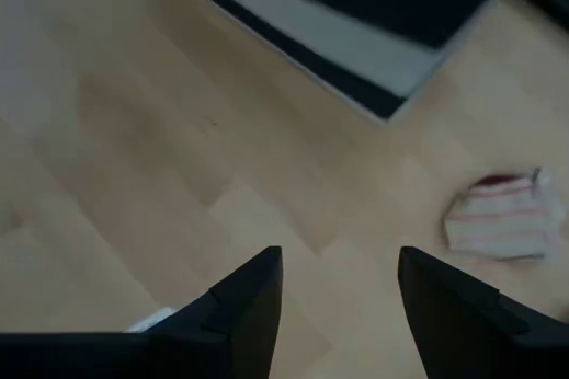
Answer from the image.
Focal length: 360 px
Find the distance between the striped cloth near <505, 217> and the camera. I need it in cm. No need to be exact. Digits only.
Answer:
33
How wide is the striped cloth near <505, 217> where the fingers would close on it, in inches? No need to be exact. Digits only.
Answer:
3
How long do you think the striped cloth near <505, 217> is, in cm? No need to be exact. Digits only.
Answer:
11
